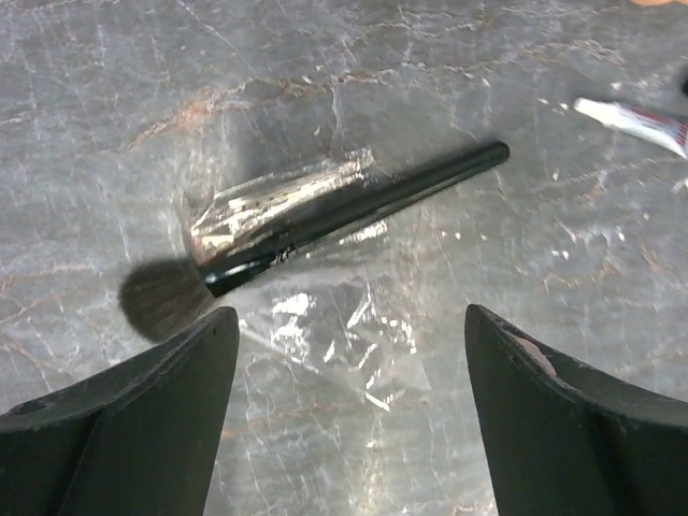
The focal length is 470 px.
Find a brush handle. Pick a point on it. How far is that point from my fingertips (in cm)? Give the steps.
Where the fingertips would meet: pixel (349, 317), depth ≈ 14.9 cm
Brush handle: pixel (232, 269), depth ≈ 21.3 cm
Forward = object depth − fingertip depth = 21.3 − 14.9 = 6.4 cm
Right of the fingertips ≈ -5.4 cm
Down from the fingertips ≈ -1.4 cm
Distance = √(forward² + right² + down²) = √(6.4² + (-5.4)² + (-1.4)²) = 8.5 cm
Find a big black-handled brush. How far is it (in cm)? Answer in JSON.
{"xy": [172, 289], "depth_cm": 20.8}
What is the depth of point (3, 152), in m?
0.195
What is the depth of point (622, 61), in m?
0.213
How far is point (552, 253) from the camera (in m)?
0.242
